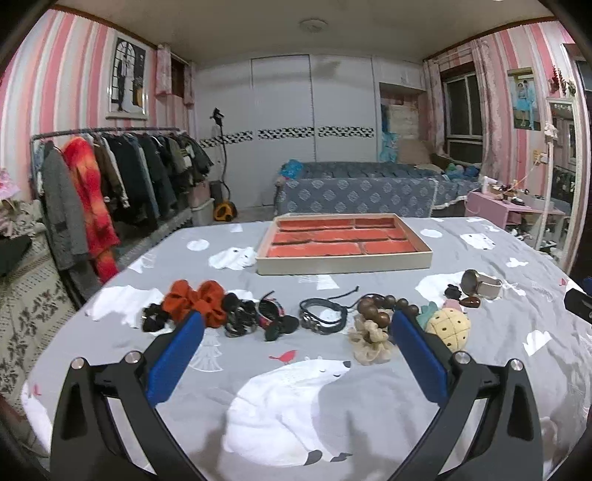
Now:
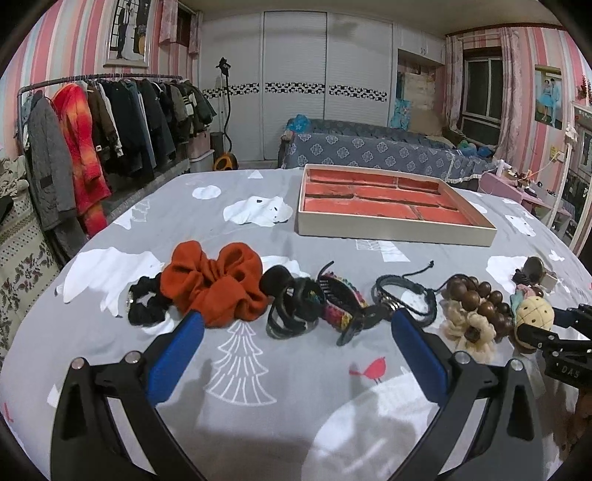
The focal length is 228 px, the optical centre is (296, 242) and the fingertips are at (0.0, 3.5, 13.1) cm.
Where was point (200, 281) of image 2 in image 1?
[187, 304]
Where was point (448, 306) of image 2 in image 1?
[356, 317]
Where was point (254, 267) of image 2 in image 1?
[218, 295]
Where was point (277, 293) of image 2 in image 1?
[231, 310]
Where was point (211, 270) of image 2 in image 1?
[193, 297]
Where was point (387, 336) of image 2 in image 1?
[302, 337]
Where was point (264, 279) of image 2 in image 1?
[223, 302]
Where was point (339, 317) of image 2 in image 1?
[265, 323]
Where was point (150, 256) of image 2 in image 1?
[156, 291]
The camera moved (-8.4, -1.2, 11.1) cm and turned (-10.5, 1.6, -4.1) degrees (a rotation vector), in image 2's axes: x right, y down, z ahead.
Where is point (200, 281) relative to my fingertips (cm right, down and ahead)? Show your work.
Match in image 1: (187, 304)
Lens distortion: too large to triangulate
Depth ≈ 18.4 cm
Right of the camera ≈ -8.4 cm
Down from the camera ≈ 3.4 cm
From the fingertips = (right, down, depth) − fingertips = (-8.4, 3.4, 18.4) − (0.0, 3.5, 13.1) = (-8.4, -0.1, 5.3) cm
Would the fingertips close on that exact spot? no
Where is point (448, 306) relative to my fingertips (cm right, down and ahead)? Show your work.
Match in image 1: (356, 317)
Lens distortion: too large to triangulate
Depth ≈ 17.9 cm
Right of the camera ≈ 14.8 cm
Down from the camera ≈ 6.2 cm
From the fingertips = (right, down, depth) − fingertips = (14.8, 6.2, 17.9) − (0.0, 3.5, 13.1) = (14.8, 2.7, 4.8) cm
Would the fingertips close on that exact spot? no
